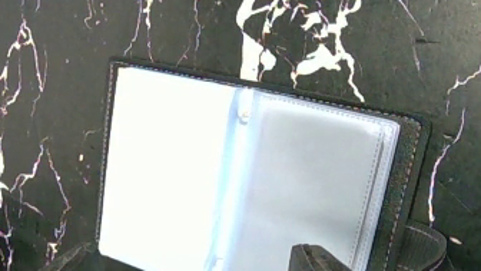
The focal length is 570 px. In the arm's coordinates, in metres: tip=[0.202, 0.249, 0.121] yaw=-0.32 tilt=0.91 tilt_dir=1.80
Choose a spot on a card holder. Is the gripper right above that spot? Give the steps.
Card holder: pixel (228, 171)
Spot straight below the gripper: (334, 203)
Offset right in the image ≈ -0.051 m
Offset up in the image ≈ 0.011 m
Image right, in the arm's axes = (cos(yaw), sin(yaw)) = (cos(-0.32), sin(-0.32)) = (0.949, -0.315)
Image up, in the arm's axes = (-sin(yaw), cos(yaw)) = (0.315, 0.949)
Move = offset right × image right + offset up × image up = -0.051 × (0.949, -0.315) + 0.011 × (0.315, 0.949) = (-0.045, 0.027) m
Target = tip + move = (0.202, 0.249) + (-0.045, 0.027) = (0.157, 0.276) m
Length of the move = √((-0.045)² + 0.027²) = 0.052 m
Lined up (within 0.02 m)? 0.052 ≥ 0.02, so no
